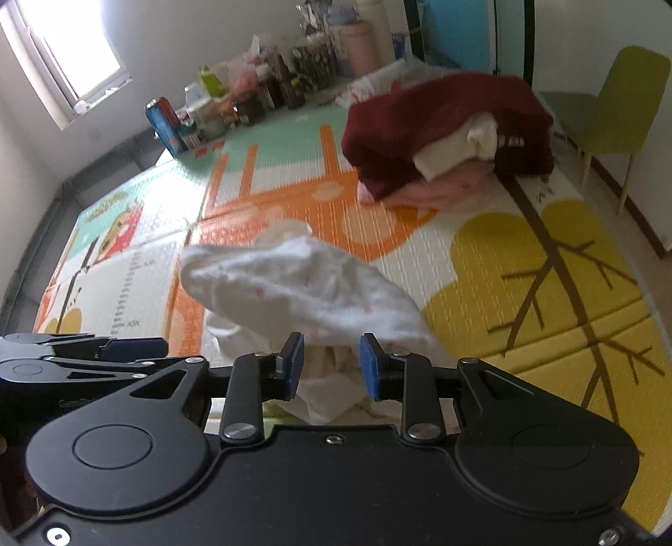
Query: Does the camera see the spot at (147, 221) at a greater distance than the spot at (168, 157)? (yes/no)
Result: No
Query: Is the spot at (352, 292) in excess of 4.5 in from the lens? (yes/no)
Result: Yes
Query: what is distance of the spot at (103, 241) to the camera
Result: 22.8 in
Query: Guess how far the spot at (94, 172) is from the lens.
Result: 53.9 in
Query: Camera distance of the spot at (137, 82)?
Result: 42.4 in
